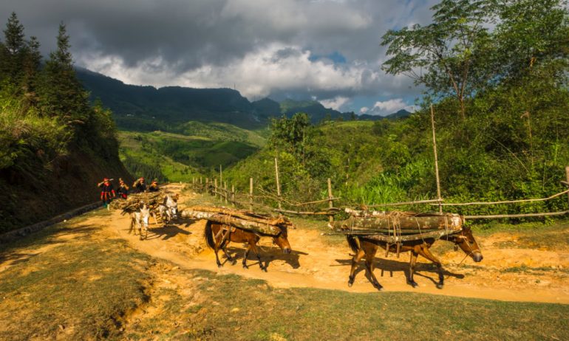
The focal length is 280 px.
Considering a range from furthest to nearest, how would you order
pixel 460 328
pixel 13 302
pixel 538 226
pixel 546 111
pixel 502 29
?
pixel 502 29 → pixel 546 111 → pixel 538 226 → pixel 13 302 → pixel 460 328

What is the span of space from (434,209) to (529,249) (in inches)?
162

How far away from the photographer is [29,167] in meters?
18.0

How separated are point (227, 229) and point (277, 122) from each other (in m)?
18.1

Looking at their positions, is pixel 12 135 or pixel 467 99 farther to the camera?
pixel 467 99

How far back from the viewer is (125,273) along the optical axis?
782 cm

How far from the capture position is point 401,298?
653cm

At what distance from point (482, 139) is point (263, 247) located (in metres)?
12.8

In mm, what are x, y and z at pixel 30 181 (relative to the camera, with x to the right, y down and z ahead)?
(-15872, 716, 17266)

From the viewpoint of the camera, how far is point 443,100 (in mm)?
20828

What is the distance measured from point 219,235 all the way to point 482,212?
428 inches

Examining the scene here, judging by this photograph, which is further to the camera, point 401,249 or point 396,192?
point 396,192

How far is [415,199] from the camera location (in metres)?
14.8

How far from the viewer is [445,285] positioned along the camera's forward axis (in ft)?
25.2

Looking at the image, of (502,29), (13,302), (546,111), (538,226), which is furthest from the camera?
(502,29)

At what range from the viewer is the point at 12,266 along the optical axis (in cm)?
830

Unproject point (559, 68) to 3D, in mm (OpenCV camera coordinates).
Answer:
(16511, -6139, 16562)

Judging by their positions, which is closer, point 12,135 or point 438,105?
point 12,135

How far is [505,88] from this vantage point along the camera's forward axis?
1794 centimetres

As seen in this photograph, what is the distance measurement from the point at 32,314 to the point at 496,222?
48.4 feet

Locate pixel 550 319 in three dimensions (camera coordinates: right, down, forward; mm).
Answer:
(4904, 2749, 5098)

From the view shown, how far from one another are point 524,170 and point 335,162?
59.5 feet

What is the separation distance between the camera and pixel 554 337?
4.56 metres
